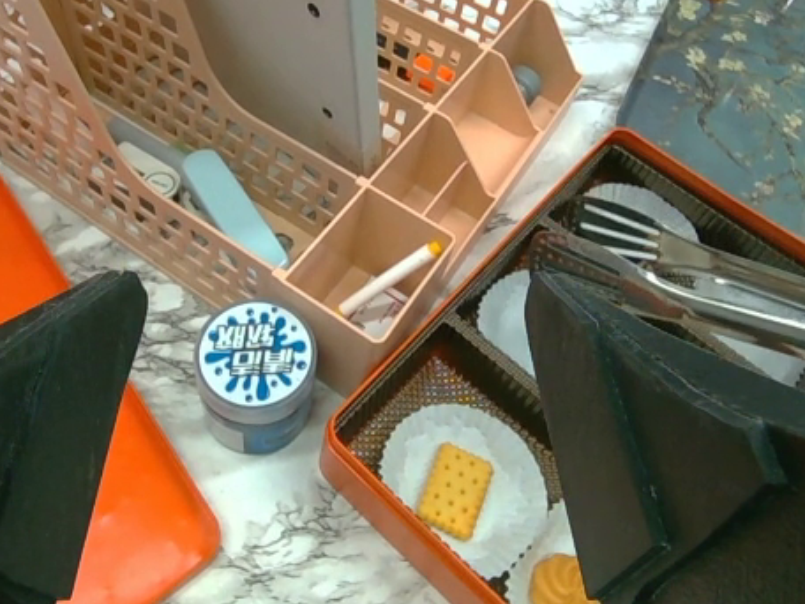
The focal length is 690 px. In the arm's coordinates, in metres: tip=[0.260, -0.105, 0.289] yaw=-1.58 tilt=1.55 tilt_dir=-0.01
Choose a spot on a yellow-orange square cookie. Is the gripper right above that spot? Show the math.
Yellow-orange square cookie: pixel (459, 475)
Where the gripper would land: (291, 565)
Error right in the picture ~ 0.093 m
Error up in the picture ~ 0.045 m
Picture right, in the arm's axes = (cos(yaw), sin(yaw)) = (cos(-1.58), sin(-1.58)) = (-0.009, -1.000)
Picture up, in the arm's axes = (-sin(yaw), cos(yaw)) = (1.000, -0.009)
Move = error right * picture right + error up * picture up = 0.093 * (-0.009, -1.000) + 0.045 * (1.000, -0.009) = (0.044, -0.093) m
New position = tip + move = (0.260, -0.105) + (0.044, -0.093) = (0.304, -0.198) m
Distance to move = sqrt(0.044**2 + (-0.093)**2) = 0.103 m
Lined up (within 0.02 m)? 0.103 >= 0.02, so no
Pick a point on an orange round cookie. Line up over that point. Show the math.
Orange round cookie: pixel (551, 590)
Where the gripper would land: (291, 565)
Error right in the picture ~ 0.136 m
Error up in the picture ~ -0.013 m
Picture right, in the arm's axes = (cos(yaw), sin(yaw)) = (cos(-1.58), sin(-1.58)) = (-0.009, -1.000)
Picture up, in the arm's axes = (-sin(yaw), cos(yaw)) = (1.000, -0.009)
Move = error right * picture right + error up * picture up = 0.136 * (-0.009, -1.000) + (-0.013) * (1.000, -0.009) = (-0.014, -0.136) m
New position = tip + move = (0.260, -0.105) + (-0.014, -0.136) = (0.246, -0.241) m
Distance to move = sqrt((-0.014)**2 + (-0.136)**2) = 0.137 m
Already lined up (within 0.02 m)? 0.137 >= 0.02, so no
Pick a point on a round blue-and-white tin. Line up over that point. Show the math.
Round blue-and-white tin: pixel (256, 352)
Where the gripper would land: (291, 565)
Error right in the picture ~ -0.025 m
Error up in the picture ~ 0.088 m
Picture right, in the arm's axes = (cos(yaw), sin(yaw)) = (cos(-1.58), sin(-1.58)) = (-0.009, -1.000)
Picture up, in the arm's axes = (-sin(yaw), cos(yaw)) = (1.000, -0.009)
Move = error right * picture right + error up * picture up = -0.025 * (-0.009, -1.000) + 0.088 * (1.000, -0.009) = (0.088, 0.024) m
New position = tip + move = (0.260, -0.105) + (0.088, 0.024) = (0.348, -0.081) m
Distance to move = sqrt(0.088**2 + 0.024**2) = 0.091 m
Already lined up (within 0.02 m)? 0.091 >= 0.02, so no
